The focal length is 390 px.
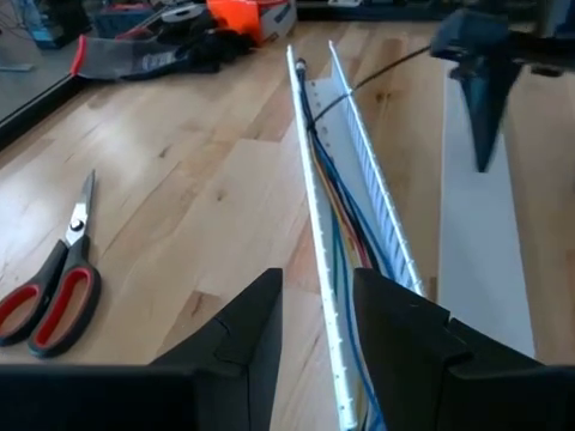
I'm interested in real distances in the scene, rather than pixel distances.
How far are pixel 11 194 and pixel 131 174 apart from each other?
12.4 cm

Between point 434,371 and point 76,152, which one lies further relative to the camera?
point 76,152

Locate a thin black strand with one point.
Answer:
[376,73]

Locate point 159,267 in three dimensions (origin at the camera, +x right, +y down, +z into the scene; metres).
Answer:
(-0.097, 0.040, 0.293)

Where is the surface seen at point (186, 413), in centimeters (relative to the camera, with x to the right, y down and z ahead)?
(-0.9, 1.8, 3.5)

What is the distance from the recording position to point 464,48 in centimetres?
24.7

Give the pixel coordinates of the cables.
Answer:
(347, 244)

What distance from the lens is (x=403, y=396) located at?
0.241 ft

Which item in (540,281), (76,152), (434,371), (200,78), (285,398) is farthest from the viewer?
(200,78)

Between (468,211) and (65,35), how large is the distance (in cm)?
433.3

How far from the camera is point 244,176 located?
35.9 centimetres

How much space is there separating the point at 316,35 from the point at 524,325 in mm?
491

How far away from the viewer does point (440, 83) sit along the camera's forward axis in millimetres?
441

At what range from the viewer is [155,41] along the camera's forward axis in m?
0.57

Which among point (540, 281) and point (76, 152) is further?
point (76, 152)

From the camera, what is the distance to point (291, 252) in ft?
0.95

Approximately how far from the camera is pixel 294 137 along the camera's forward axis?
15.57 inches

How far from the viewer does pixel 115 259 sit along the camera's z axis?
0.997ft
